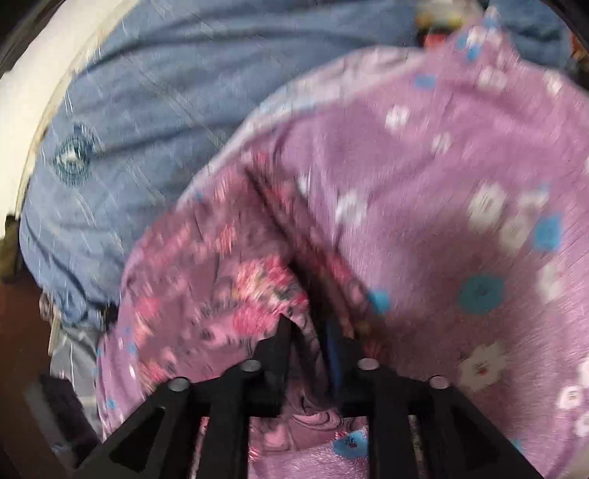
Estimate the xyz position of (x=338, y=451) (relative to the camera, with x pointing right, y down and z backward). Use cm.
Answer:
(2.5, 12.2, -9.5)

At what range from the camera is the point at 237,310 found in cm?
14.7

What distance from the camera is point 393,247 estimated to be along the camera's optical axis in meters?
0.14

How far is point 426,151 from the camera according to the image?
155 mm

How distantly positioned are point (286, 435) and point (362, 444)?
49mm

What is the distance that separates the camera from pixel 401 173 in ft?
0.53

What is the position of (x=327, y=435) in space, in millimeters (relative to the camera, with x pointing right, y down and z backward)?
(18, 114, -103)

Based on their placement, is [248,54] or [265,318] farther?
[248,54]

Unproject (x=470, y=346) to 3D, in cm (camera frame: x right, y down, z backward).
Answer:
(9.2, 5.4, -9.0)

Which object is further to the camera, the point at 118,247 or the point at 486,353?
the point at 118,247

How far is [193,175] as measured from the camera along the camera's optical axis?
1.215 feet

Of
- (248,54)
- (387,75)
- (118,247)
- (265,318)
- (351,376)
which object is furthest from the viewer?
(118,247)

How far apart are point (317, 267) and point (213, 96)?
1.045ft

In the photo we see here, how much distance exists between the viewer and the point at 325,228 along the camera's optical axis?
7.07 inches

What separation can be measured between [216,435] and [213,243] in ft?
0.52

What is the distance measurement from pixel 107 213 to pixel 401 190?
1.659 feet

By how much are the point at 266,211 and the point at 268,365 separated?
0.14m

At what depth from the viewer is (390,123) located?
19.3 centimetres

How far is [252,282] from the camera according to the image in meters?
0.15

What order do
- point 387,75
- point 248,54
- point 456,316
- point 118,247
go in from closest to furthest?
point 456,316
point 387,75
point 248,54
point 118,247

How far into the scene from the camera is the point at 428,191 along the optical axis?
142 mm

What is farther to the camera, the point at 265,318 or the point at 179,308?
the point at 179,308

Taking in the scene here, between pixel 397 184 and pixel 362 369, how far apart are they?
13.3 cm
